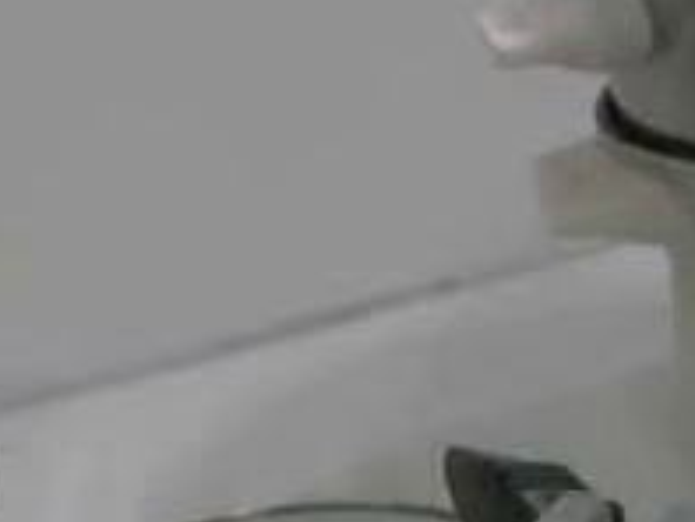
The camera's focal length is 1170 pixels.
Between the surface at x=414, y=29 and the surface at x=559, y=403, the distance is 0.241 m.
From the camera's viewpoint, the closer of the surface at x=559, y=403 and the surface at x=185, y=315 is the surface at x=559, y=403.
The distance from the camera to the surface at x=414, y=29 is 0.685 m.
The camera's distance to the surface at x=686, y=449 comes out to 0.497 m.
The distance separating the surface at x=135, y=407 and the surface at x=185, y=315 is roughly 0.075 m.
